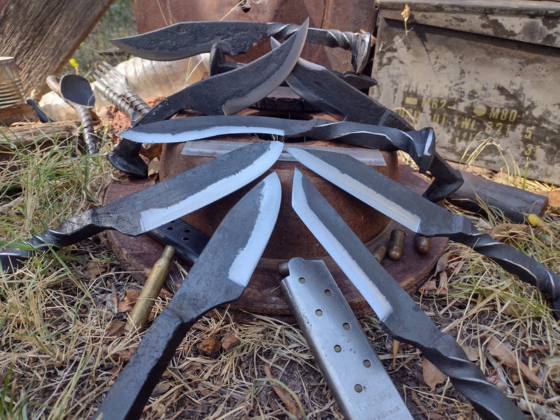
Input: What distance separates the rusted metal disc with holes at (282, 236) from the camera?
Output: Around 47.3 cm.
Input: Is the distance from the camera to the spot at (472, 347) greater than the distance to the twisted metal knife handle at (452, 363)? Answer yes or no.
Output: Yes.
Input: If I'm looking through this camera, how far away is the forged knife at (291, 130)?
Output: Around 49.5 cm.
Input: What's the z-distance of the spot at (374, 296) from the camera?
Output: Around 41.5 cm.
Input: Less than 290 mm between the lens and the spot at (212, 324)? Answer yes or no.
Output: No.
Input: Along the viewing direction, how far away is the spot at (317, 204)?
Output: Around 44.6 cm.
